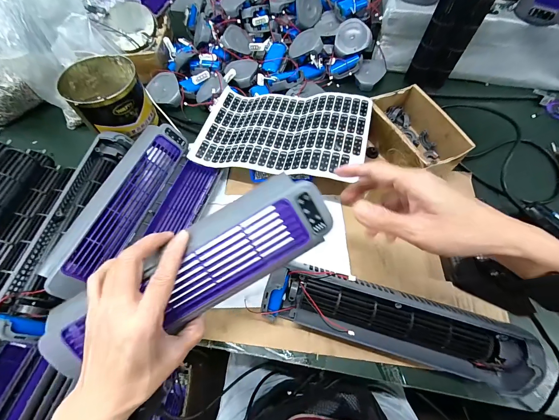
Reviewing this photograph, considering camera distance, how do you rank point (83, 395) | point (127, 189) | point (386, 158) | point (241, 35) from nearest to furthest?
point (83, 395) < point (127, 189) < point (386, 158) < point (241, 35)

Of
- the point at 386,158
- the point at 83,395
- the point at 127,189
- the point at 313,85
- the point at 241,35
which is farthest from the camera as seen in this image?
the point at 241,35

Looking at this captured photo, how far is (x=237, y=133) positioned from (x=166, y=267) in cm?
32.0

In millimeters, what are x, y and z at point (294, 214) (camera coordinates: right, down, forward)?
(13, 4, 239)

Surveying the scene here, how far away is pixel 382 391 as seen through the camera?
49.4 centimetres

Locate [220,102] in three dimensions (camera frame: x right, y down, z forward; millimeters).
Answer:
(-113, -207, 516)

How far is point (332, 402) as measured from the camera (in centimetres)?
40.7

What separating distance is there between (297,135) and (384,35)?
34.0cm

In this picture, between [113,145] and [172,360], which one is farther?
[113,145]

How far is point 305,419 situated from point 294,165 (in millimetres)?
362

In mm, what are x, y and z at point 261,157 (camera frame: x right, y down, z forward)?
(-31, -87, 442)

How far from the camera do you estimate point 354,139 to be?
42.8cm

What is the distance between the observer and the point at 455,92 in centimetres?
63.9

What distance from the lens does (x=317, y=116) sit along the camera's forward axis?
1.508 feet

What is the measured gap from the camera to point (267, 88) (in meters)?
0.569

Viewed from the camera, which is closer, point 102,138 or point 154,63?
point 102,138

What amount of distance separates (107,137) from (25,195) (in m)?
0.149

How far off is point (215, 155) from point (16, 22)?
14.40 inches

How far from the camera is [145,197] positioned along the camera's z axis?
41.9cm

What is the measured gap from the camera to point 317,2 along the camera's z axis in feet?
1.985

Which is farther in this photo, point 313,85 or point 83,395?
point 313,85

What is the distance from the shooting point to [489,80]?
607 mm

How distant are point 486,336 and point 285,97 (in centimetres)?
47.0
